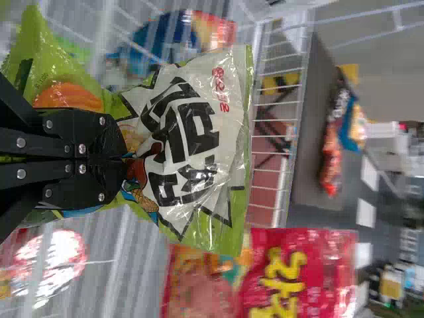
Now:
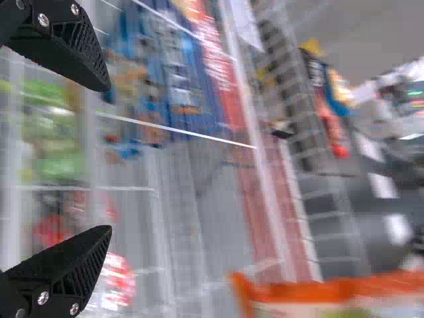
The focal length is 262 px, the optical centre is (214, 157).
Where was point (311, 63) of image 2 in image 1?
[341, 93]
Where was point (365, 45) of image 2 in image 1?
[404, 89]
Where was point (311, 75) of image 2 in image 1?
[336, 106]
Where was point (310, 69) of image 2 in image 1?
[337, 99]
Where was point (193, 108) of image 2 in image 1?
hidden
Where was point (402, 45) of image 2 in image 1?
out of view
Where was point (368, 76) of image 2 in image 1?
[394, 116]
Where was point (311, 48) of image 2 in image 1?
[350, 72]
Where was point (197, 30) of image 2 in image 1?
hidden
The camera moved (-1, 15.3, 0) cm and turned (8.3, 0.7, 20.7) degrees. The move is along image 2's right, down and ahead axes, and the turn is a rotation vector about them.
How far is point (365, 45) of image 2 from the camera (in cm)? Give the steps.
In image 1: (404, 89)
Lens distortion: small
Corrected for the turn = (404, 89) rotated by (-8.3, -0.7, -20.7) degrees = (363, 70)
Shift in y = 70 - 45 = 25 px
Pixels from centre = 70 - 157 = -87 px
Depth = (focal length * move down - pixels from centre * move ahead) / shift = (262 * 15.3 - (-87) * 0) / 25 = (4008.6 - 0) / 25 = 4008.6 / 25 = 160.3 cm
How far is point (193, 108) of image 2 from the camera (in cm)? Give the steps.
In image 1: hidden, so can't triangulate
Depth ~ 39.7 cm
